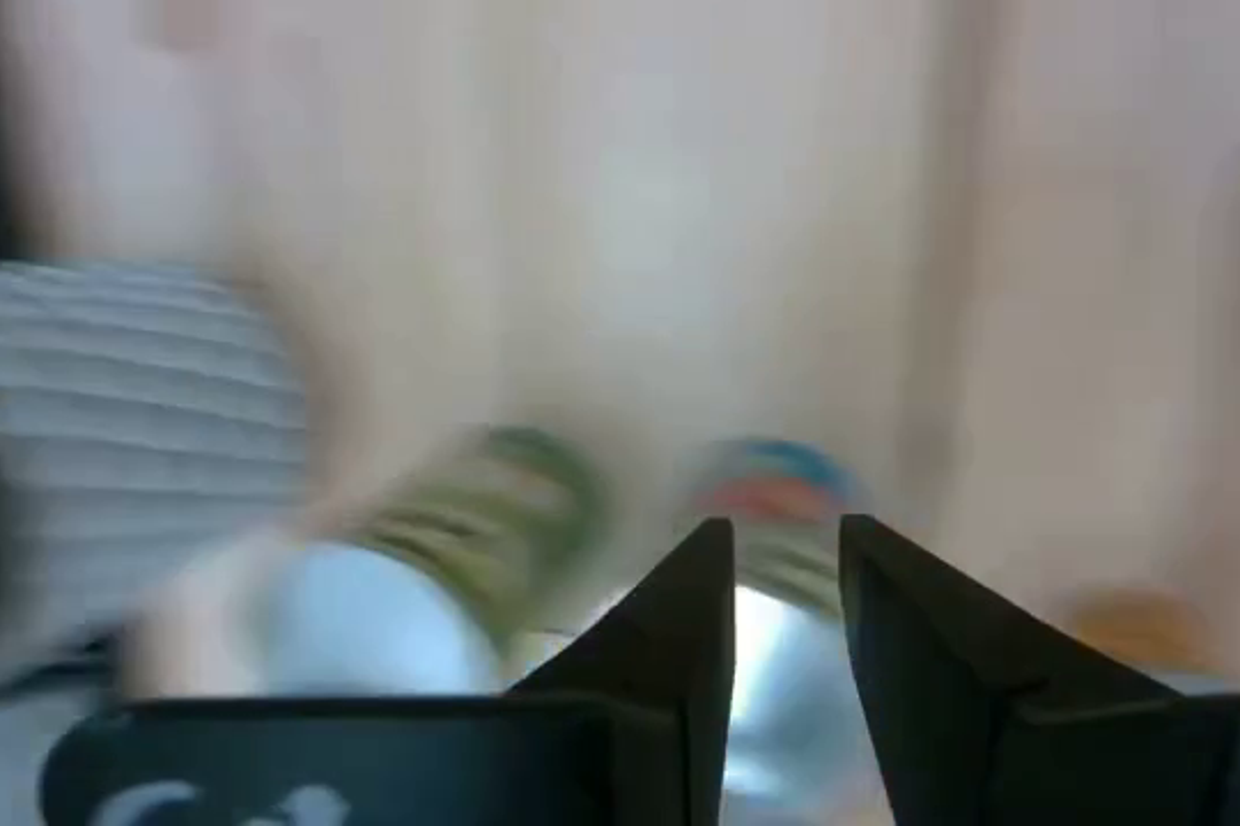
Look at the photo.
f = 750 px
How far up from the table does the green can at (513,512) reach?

It stands 12.8 cm high.

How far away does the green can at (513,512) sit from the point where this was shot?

Estimated at 23.3 cm.

